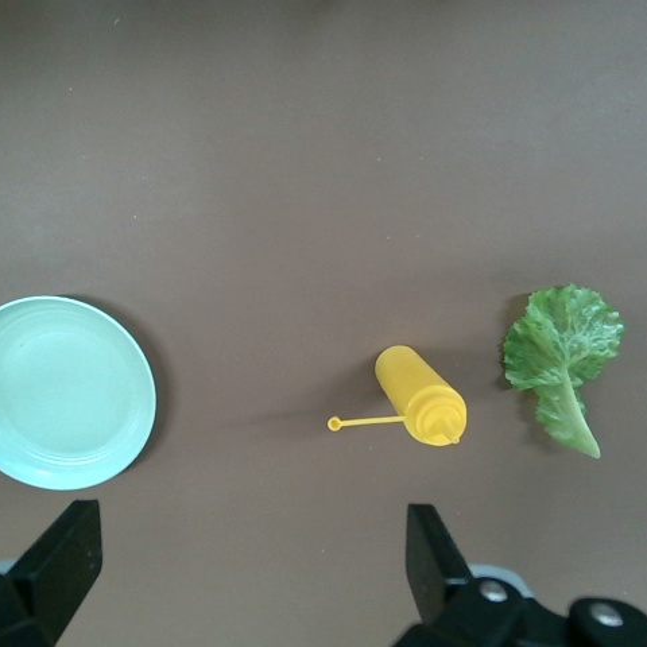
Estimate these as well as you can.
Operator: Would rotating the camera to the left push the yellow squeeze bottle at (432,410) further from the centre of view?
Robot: Yes.
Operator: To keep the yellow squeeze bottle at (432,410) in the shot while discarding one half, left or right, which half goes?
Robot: Left.
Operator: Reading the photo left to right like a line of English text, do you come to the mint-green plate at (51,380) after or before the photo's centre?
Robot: Before.
